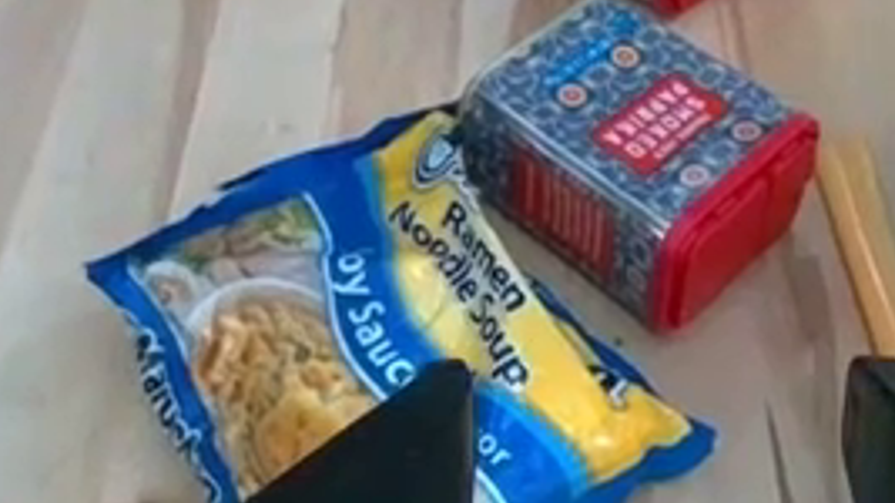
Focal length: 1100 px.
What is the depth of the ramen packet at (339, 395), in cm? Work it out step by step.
True span: about 9.5 cm
Edges: (199, 476), (533, 284)
Apparent span = sqrt((533 - 199)^2 + (476 - 284)^2) = 385 px
Depth = focal length * true span / apparent span = 1100 * 9.5 / 385 = 27.1 cm
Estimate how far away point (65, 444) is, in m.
0.29
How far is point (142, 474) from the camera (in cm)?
28.3
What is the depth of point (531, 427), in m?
0.26
